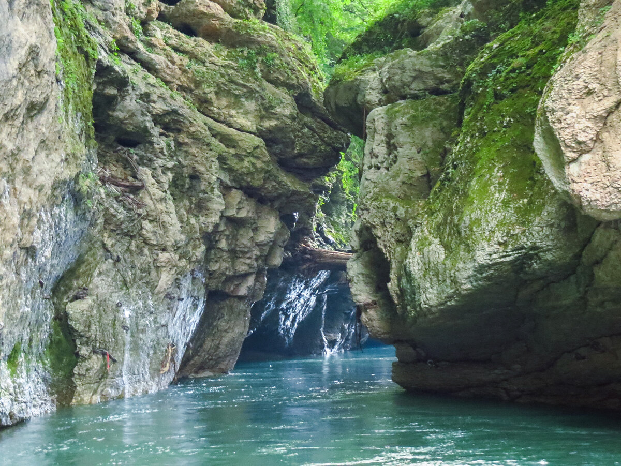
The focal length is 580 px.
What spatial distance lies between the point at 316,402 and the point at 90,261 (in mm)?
5221

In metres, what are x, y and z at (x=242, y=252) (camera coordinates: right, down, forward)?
(-2.04, 0.59, 17.31)

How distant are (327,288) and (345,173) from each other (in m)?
6.89

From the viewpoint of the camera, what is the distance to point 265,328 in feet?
90.7

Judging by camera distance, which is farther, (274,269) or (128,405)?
(274,269)

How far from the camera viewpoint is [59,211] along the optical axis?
9.23 meters

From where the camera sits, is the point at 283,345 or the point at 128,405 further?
the point at 283,345

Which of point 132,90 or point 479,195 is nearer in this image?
point 479,195

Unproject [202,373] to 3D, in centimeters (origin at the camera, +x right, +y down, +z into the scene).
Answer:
(-350, 452, 1859)

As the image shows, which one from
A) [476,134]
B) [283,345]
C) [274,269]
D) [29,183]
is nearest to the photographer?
[29,183]

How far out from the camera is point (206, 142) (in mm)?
14945

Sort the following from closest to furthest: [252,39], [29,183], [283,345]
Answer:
[29,183]
[252,39]
[283,345]

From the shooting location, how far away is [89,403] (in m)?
10.7

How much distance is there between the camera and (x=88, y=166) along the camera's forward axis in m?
10.8

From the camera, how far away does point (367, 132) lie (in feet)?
41.1

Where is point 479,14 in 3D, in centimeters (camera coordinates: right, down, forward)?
(350, -451, 1191)

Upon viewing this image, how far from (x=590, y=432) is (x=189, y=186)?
10739 mm

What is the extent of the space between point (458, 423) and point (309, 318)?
22.6 m

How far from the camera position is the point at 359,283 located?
38.7 feet

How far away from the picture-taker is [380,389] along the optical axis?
13516mm

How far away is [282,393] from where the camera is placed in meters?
13.0

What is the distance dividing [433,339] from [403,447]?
14.1ft

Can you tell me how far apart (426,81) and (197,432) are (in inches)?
328
